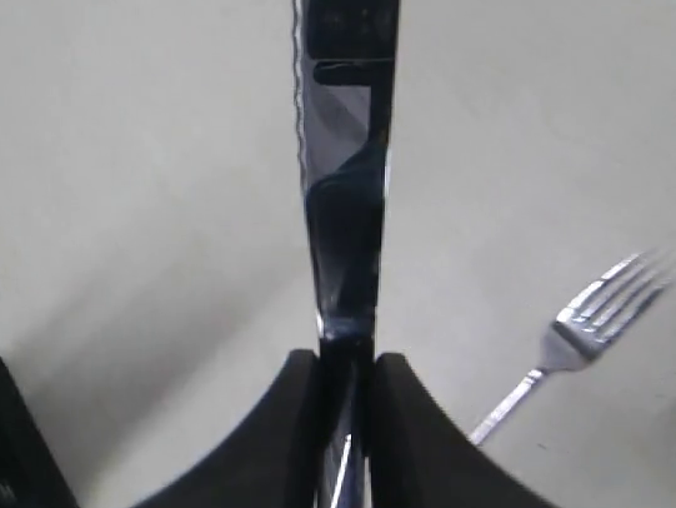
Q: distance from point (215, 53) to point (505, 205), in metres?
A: Roughly 0.215 metres
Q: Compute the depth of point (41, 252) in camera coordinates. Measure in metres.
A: Roughly 0.425 metres
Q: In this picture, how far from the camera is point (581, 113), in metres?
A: Roughly 0.324 metres
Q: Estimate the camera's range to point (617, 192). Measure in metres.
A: Roughly 0.312 metres
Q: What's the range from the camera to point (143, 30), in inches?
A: Roughly 16.9 inches
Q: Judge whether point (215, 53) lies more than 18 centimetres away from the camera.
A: Yes
